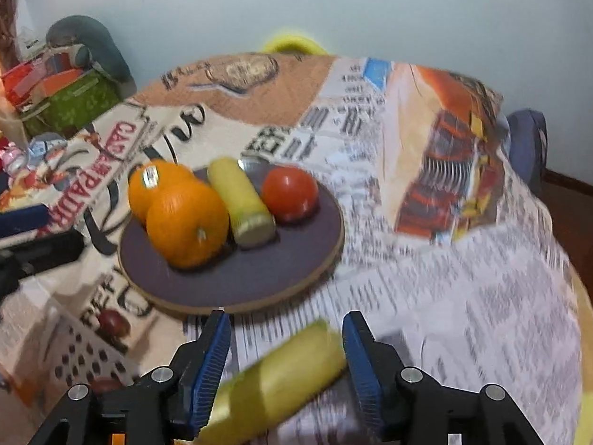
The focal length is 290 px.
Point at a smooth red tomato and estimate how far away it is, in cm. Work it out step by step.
Location: (288, 190)
Endpoints: (273, 169), (307, 215)
Apparent span = sqrt((307 - 273)^2 + (215 - 169)^2) = 57 px
Real span: about 4.8 cm
Distance from the camera = focal length * real span / apparent span = 290 * 4.8 / 57 = 24.4 cm
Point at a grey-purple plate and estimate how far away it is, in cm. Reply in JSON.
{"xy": [239, 281], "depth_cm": 21.0}
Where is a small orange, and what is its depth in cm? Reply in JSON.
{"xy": [188, 218], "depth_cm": 19.1}
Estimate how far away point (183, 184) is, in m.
0.199
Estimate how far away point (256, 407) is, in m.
0.135
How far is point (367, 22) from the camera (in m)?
0.869
